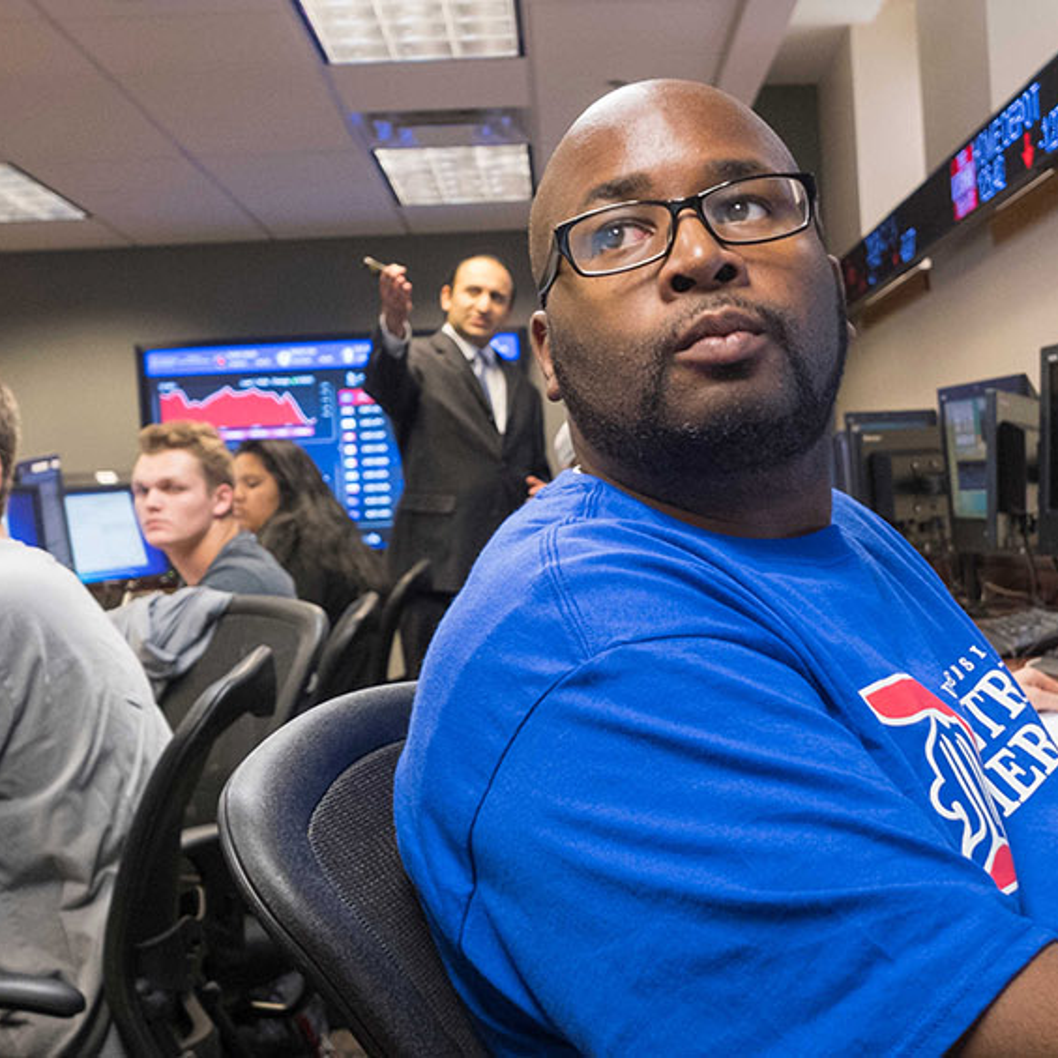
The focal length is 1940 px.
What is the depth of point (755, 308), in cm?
101.0
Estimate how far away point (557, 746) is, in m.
0.805
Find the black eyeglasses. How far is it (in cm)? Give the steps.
Pixel: (660, 216)
Edges: (549, 257), (809, 193)
Size in the image = √((809 − 549)² + (257 − 193)²) = 268 px
Real size ≈ 14.1 cm
Distance from the camera = focal length × real size / size in the image = 1940 × 14.1 / 268 = 102.1 cm
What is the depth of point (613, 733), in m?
0.803
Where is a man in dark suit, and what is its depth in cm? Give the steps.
Pixel: (450, 433)
Edges: (422, 663), (469, 257)
Size in the image = √((469 − 422)² + (663 − 257)²) = 409 px
Real size ≈ 84.6 cm
Distance from the camera = focal length × real size / size in the image = 1940 × 84.6 / 409 = 401.3 cm
